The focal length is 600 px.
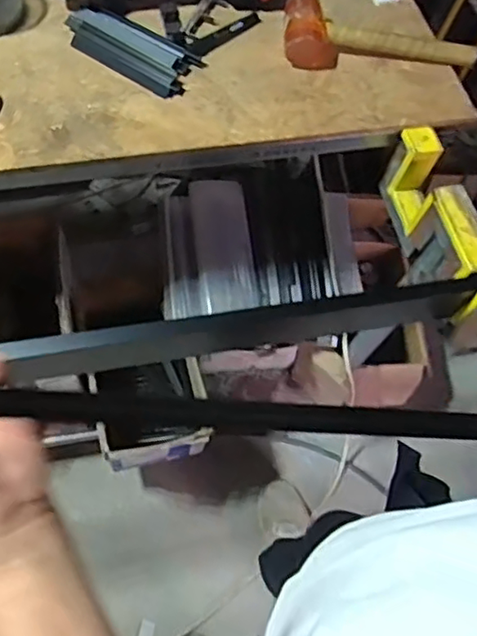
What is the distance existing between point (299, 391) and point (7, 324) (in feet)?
2.228

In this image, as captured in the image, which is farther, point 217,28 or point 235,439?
point 235,439

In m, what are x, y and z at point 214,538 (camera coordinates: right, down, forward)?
(-0.065, 0.489, 1.495)

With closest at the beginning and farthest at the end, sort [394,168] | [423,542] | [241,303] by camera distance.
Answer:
1. [423,542]
2. [394,168]
3. [241,303]

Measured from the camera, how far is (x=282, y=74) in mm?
866

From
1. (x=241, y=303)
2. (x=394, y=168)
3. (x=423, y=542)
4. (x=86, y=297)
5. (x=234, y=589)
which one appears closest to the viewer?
(x=423, y=542)

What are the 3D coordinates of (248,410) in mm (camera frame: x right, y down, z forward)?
(17, 204, 1473)

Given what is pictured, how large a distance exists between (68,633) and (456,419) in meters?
0.340

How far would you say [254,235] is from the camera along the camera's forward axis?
1.200 m

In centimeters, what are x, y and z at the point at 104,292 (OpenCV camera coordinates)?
(-30.3, -6.1, 134.0)

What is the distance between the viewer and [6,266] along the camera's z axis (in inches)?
50.85

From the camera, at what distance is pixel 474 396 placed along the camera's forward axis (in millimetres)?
1679

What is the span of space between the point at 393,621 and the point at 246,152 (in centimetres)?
60.9

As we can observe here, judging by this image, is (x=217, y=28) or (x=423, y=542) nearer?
(x=423, y=542)

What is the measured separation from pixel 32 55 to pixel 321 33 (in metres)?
0.427

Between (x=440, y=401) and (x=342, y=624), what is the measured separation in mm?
1380

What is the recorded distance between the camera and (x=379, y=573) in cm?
40.4

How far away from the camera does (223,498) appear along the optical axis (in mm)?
1514

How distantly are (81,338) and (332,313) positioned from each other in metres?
0.303

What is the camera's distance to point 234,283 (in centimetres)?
116.7

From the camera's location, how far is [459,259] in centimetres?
80.7

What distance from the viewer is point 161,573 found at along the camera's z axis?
1449 millimetres

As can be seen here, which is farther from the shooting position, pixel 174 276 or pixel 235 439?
pixel 235 439
